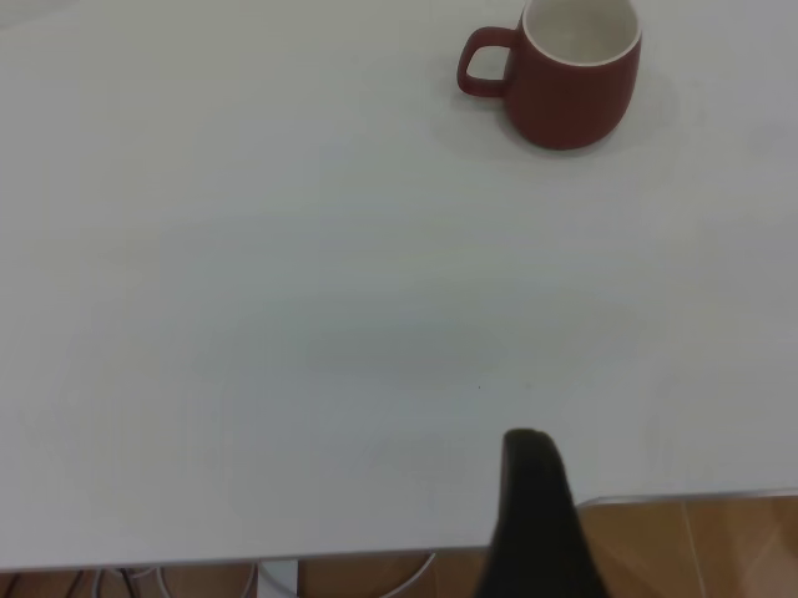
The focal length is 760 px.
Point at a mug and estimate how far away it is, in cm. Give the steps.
Location: (566, 87)
Opposite edges: (458, 74), (635, 74)
Apparent span = 635 - 458 = 177 px
Physical span ≈ 12.3 cm
Distance from the camera = focal length · physical span / apparent span = 760 · 12.3 / 177 = 52.8 cm
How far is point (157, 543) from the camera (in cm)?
45.5
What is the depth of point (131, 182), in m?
0.564
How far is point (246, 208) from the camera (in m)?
0.553
